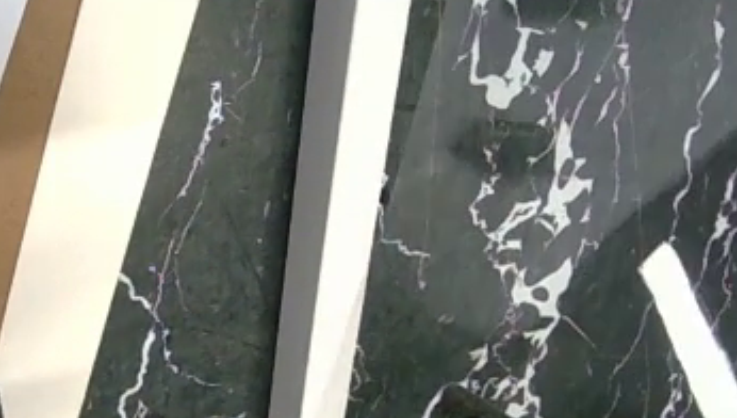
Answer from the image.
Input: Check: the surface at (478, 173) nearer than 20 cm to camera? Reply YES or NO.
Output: NO.
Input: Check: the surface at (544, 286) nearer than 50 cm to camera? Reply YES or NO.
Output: YES.
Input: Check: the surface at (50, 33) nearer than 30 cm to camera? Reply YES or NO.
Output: YES.
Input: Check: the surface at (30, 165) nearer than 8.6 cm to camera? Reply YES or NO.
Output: NO.
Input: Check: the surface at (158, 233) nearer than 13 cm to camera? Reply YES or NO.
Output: NO.
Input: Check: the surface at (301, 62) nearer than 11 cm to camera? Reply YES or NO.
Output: NO.
